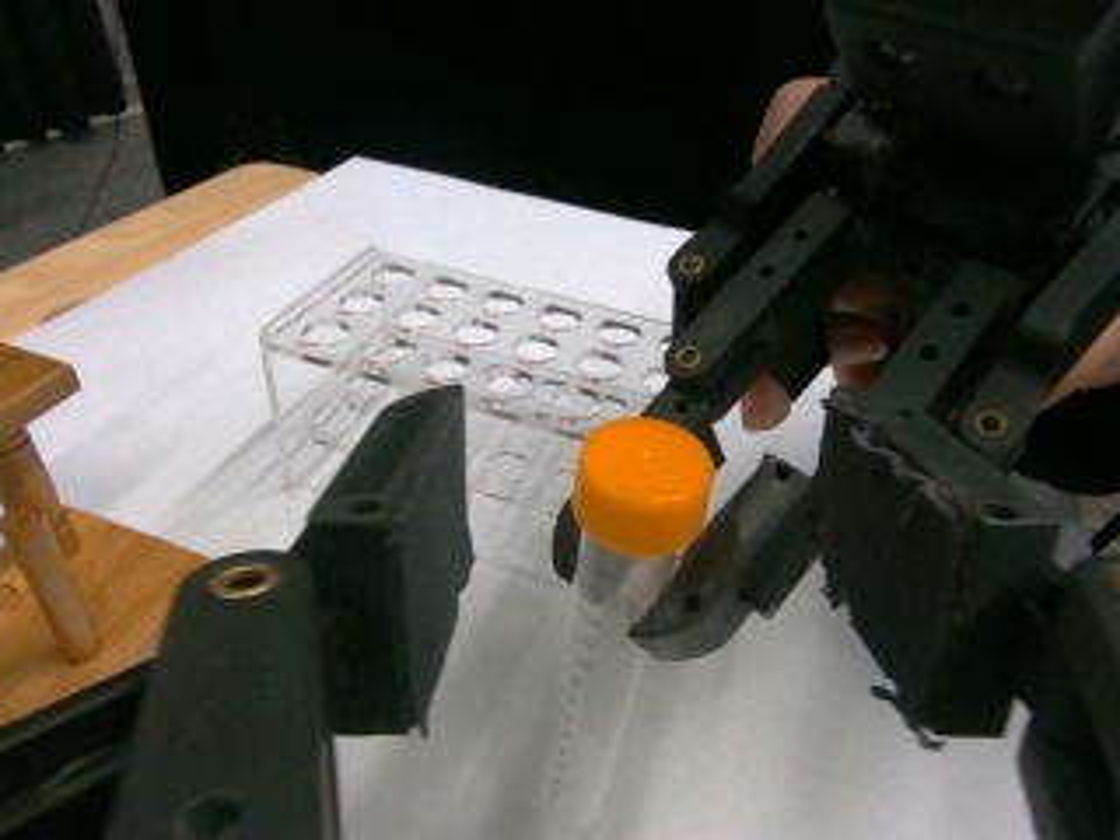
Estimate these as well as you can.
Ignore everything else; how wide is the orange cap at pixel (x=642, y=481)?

2.0 centimetres

